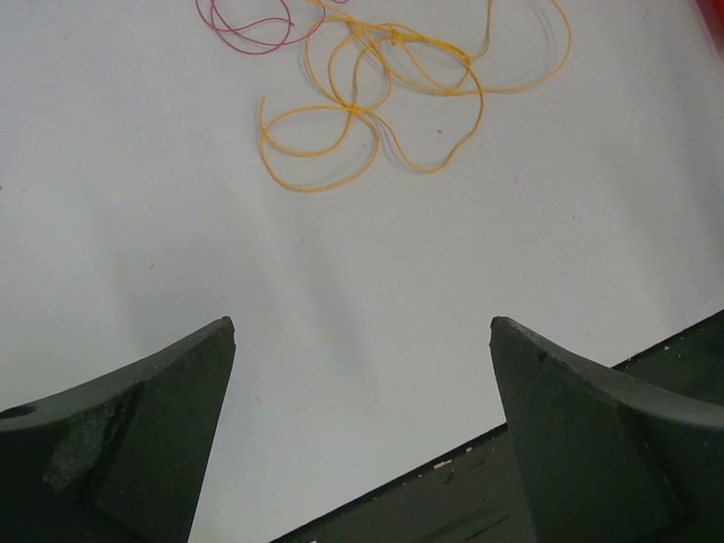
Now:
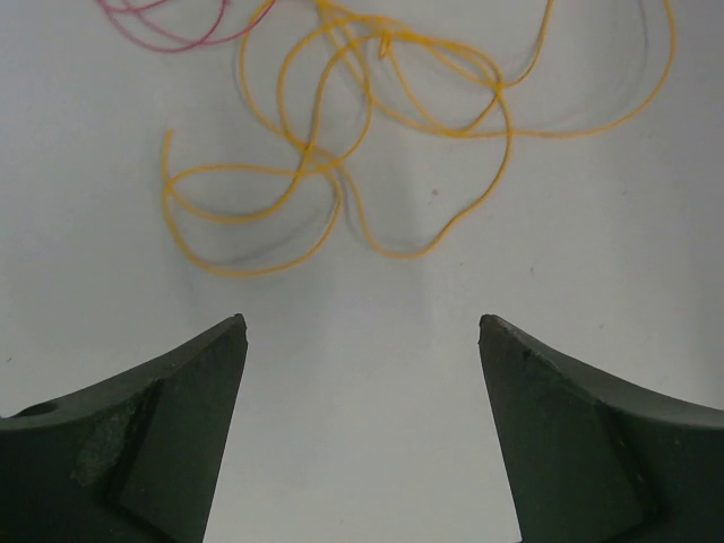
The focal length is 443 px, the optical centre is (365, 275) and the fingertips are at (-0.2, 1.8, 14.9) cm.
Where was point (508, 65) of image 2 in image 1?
[471, 51]
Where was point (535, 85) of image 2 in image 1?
[490, 62]
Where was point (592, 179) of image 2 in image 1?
[540, 117]
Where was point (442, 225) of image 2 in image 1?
[449, 152]
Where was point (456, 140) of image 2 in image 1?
[448, 98]
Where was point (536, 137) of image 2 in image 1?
[498, 93]
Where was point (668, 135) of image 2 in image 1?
[581, 86]
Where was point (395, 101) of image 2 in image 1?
[404, 75]
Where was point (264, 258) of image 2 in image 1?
[330, 180]
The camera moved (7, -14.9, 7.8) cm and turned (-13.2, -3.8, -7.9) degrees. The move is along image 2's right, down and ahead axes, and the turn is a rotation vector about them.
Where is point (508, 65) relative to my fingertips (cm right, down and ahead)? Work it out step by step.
In image 1: (471, 51)
Lens distortion: small
Corrected for the turn = (471, 51) rotated by (13.2, 3.8, 7.9) degrees = (566, -81)
Shift in y = -81 - 65 = -146 px
Pixels from centre = -81 - 275 = -356 px
Depth = (focal length · move down - pixels from centre · move ahead) / shift = (443 · (-14.9) - (-356) · 7.8) / (-146) = (-6600.7 - (-2776.8)) / (-146) = -3823.9 / (-146) = 26.2 cm
Right of the camera = (x - centre x) · depth / focal length = (508 - 365) · 26.2 / 443 = 8.5 cm
Down from the camera = (y - centre y) · depth / focal length = (65 - 275) · 26.2 / 443 = -12.4 cm
From the fingertips = (right, down, depth) - fingertips = (8.5, -12.4, 26.2) - (-0.2, 1.8, 14.9) = (8.7, -14.2, 11.3) cm
Between the fingers? no
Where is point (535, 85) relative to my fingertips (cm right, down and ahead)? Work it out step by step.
In image 1: (490, 62)
Lens distortion: small
Corrected for the turn = (490, 62) rotated by (13.2, 3.8, 7.9) degrees = (586, -63)
Shift in y = -63 - 85 = -148 px
Pixels from centre = -63 - 275 = -338 px
Depth = (focal length · move down - pixels from centre · move ahead) / shift = (443 · (-14.9) - (-338) · 7.8) / (-148) = (-6600.7 - (-2636.4)) / (-148) = -3964.3 / (-148) = 26.8 cm
Right of the camera ≈ 10.4 cm
Down from the camera ≈ -11.6 cm
From the fingertips = (right, down, depth) - fingertips = (10.4, -11.6, 26.8) - (-0.2, 1.8, 14.9) = (10.6, -13.4, 11.9) cm
Between the fingers? no
